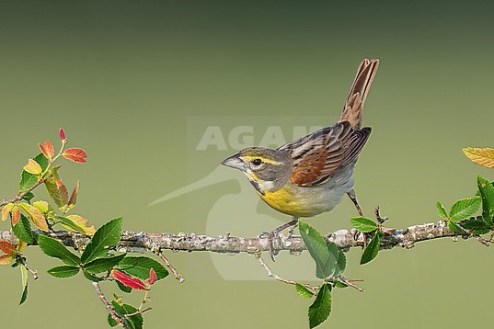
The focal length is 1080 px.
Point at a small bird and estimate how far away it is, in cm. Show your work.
Location: (312, 162)
Edge pixels: (268, 204), (378, 62)
Size in pixels = √((378 - 268)² + (204 - 62)²) = 180 px
Actual size ≈ 12.2 cm
Distance = focal length · actual size / size in pixels = 1080 · 12.2 / 180 = 73.2 cm
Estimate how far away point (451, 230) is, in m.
0.67
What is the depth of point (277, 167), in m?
0.71
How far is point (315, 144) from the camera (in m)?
0.73
